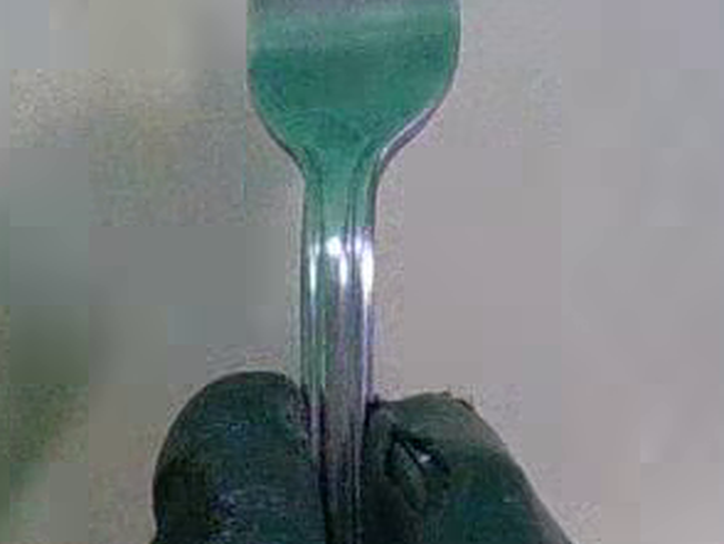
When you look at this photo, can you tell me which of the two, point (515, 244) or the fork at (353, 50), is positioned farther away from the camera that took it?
Point (515, 244)
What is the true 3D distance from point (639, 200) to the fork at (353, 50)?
Approximately 8.9 centimeters
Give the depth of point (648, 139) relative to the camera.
Approximately 19.3 centimeters
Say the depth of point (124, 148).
Approximately 19.3 centimeters
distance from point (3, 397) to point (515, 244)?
Approximately 9.3 centimeters
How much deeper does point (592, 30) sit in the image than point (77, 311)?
Approximately 3.3 centimeters
